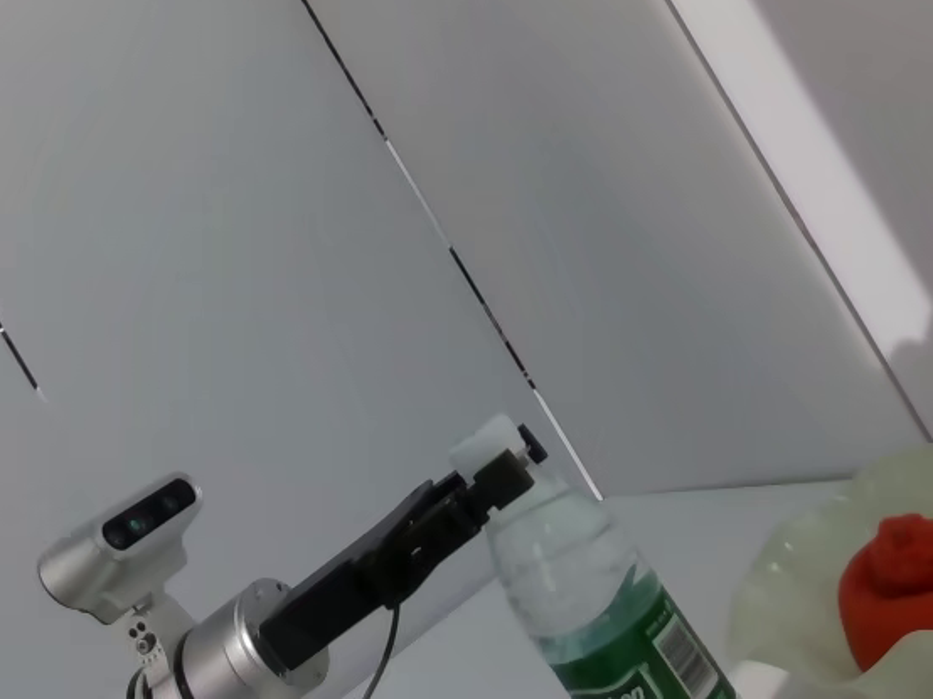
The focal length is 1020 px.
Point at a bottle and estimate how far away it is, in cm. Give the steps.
Pixel: (593, 607)
Endpoints: (537, 645), (650, 569)
Size in the image = √((650 - 537)² + (645 - 569)²) = 136 px
Real size ≈ 5.8 cm
Distance = focal length · real size / size in the image = 1020 · 5.8 / 136 = 43.5 cm
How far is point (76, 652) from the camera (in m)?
0.872
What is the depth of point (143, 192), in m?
0.946
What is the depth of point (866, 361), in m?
0.668
